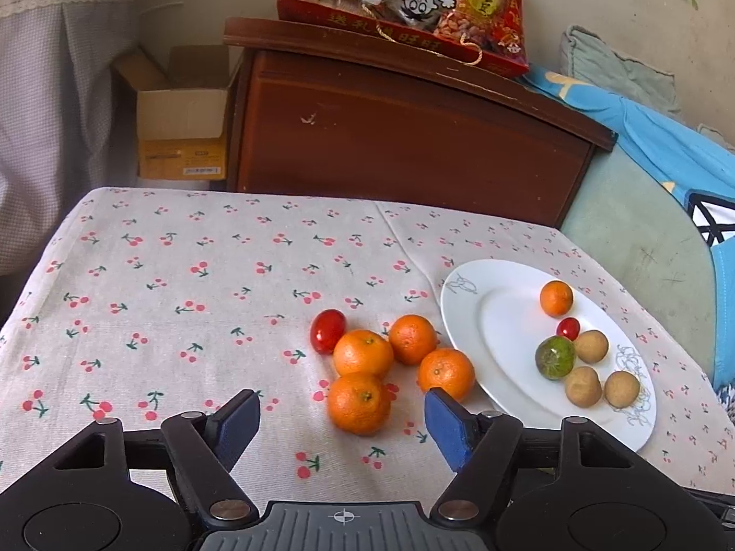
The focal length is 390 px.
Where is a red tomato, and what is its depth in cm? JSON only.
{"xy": [328, 330], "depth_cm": 22.0}
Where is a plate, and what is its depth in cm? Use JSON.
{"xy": [465, 338], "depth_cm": 24.2}
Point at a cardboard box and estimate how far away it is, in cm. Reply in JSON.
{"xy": [183, 114], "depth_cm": 42.7}
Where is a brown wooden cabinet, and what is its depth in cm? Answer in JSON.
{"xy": [397, 135], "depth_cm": 37.9}
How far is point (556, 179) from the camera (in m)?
0.445
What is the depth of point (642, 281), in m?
0.370
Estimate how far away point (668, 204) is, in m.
0.326
